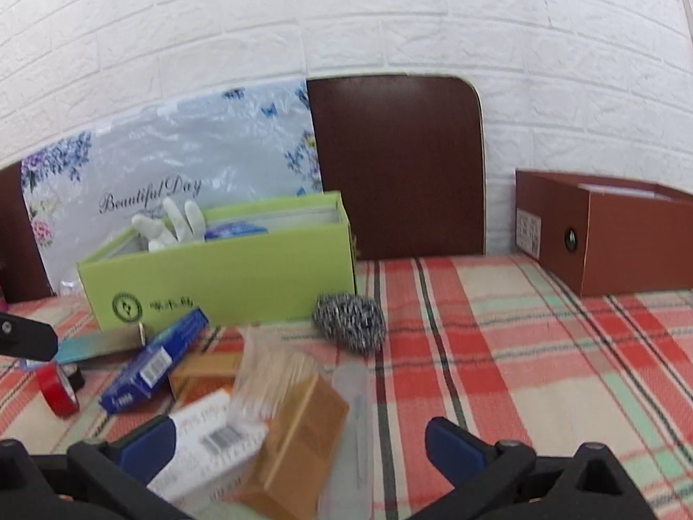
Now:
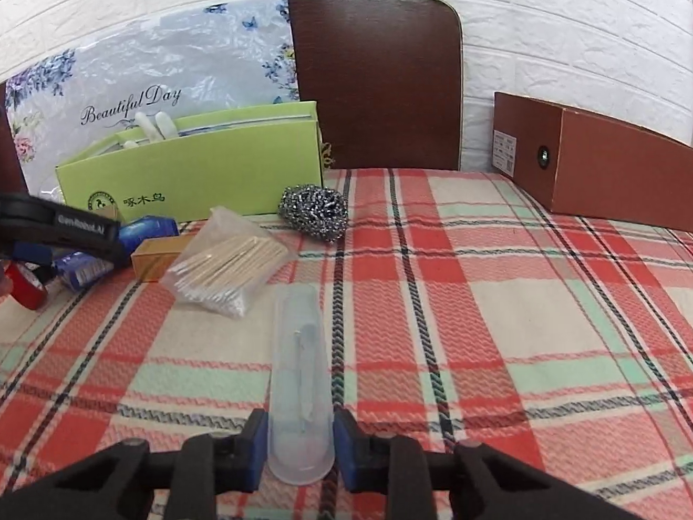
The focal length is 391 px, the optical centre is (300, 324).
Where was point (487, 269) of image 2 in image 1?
[526, 373]
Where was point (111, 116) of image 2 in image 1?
[130, 205]
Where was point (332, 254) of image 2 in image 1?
[372, 368]
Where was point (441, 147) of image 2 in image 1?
[465, 231]
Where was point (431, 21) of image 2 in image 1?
[449, 100]
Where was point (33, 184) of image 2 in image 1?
[52, 272]
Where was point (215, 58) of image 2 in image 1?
[235, 147]
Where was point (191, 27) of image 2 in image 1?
[209, 114]
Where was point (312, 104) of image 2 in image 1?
[337, 195]
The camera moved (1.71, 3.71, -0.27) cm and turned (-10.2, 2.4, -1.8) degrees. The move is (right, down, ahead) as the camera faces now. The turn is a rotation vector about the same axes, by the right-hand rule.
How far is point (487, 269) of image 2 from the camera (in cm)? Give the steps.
Same point in image 1: (526, 373)
Lens distortion: too large to triangulate
Depth by eye ≈ 26.4 cm
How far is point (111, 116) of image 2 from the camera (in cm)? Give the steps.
Same point in image 1: (130, 205)
Lens distortion: too large to triangulate
Depth by eye ≈ 45.7 cm
